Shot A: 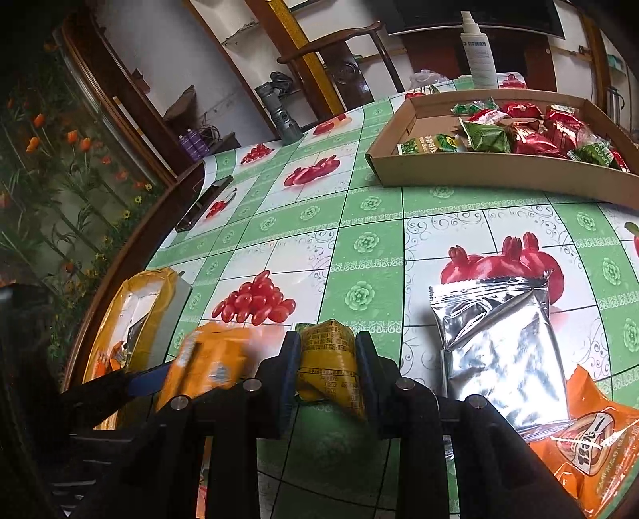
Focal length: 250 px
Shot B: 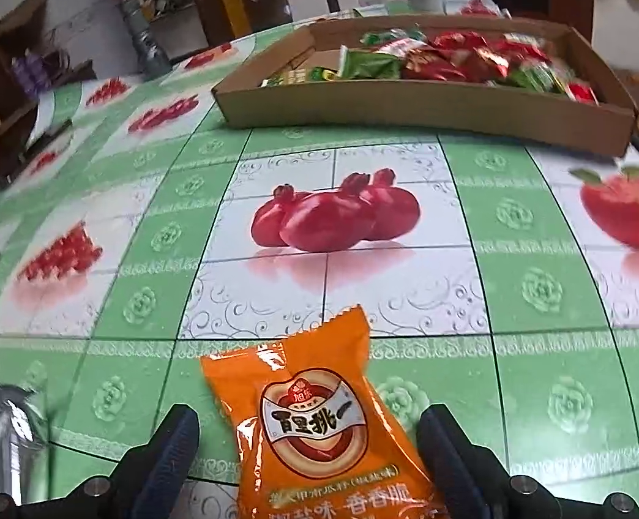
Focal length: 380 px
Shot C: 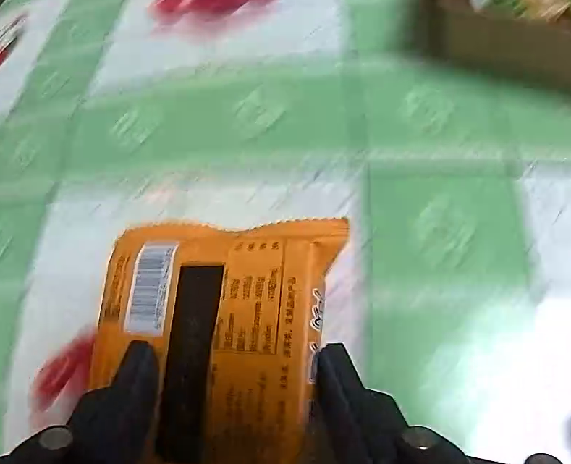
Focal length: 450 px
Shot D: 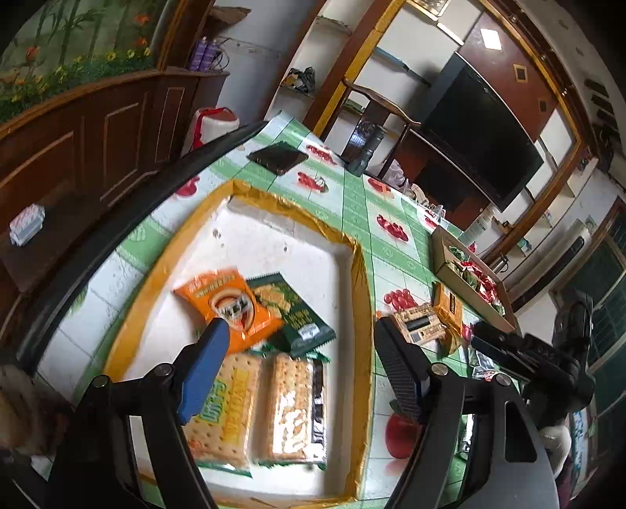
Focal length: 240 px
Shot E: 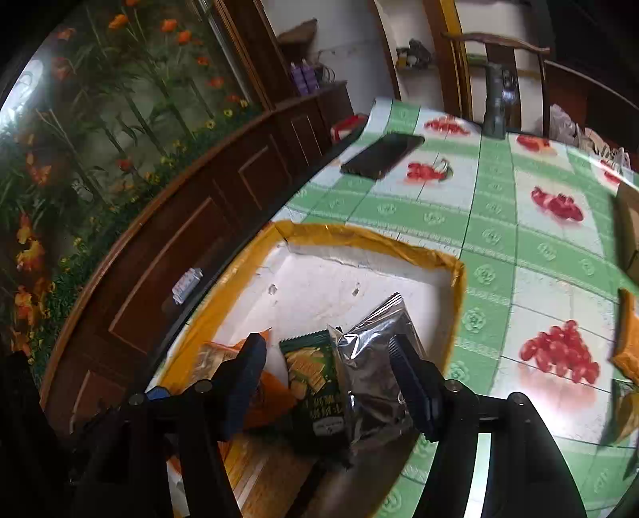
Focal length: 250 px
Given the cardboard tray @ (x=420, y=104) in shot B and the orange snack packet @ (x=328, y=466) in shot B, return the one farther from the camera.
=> the cardboard tray
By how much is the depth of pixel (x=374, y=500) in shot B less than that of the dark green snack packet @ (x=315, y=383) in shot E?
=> 72 millimeters
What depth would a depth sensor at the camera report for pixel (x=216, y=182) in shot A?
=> 505 millimeters
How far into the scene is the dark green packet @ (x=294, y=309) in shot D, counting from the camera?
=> 219 millimeters
